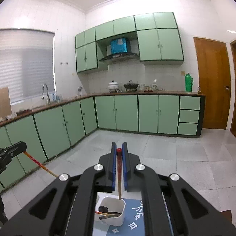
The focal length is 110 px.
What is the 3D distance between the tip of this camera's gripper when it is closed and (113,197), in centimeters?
26.4

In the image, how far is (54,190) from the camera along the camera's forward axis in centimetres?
5.4

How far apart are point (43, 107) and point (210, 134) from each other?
2.95m

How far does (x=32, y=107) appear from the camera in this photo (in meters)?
1.54

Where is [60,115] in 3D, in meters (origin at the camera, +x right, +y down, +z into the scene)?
(-0.874, -0.044, 1.547)

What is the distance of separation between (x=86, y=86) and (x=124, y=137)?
1.75 meters

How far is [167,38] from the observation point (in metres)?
1.43

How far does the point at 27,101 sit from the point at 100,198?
1987mm

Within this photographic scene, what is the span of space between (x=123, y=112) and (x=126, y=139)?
537 mm

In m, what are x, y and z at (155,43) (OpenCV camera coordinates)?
(0.647, -1.325, 1.558)

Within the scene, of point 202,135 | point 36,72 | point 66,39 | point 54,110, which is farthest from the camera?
point 66,39

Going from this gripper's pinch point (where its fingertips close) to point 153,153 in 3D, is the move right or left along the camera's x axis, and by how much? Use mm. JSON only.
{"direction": "right", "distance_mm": 503}

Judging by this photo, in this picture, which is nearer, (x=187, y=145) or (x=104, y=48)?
(x=187, y=145)

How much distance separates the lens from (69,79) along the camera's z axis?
2.30 m

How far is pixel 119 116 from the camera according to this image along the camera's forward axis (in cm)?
220.3

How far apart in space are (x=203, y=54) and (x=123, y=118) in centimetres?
226.7

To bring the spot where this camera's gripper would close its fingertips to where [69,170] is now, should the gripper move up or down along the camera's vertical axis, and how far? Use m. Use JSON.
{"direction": "down", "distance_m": 0.641}

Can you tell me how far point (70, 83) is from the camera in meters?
2.34

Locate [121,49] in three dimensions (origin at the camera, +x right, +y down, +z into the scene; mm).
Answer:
(59, -1418, 2014)

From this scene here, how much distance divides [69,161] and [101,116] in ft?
4.03

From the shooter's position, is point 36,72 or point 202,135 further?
point 202,135

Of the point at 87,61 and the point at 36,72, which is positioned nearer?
the point at 36,72

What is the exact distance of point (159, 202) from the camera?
1.83 inches

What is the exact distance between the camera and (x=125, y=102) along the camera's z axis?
2057mm

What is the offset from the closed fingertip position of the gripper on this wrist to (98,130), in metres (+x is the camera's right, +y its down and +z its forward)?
(-0.446, 0.242, 2.349)

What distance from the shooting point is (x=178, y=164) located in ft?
3.84

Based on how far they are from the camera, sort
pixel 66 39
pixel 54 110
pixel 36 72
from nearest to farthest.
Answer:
1. pixel 54 110
2. pixel 36 72
3. pixel 66 39
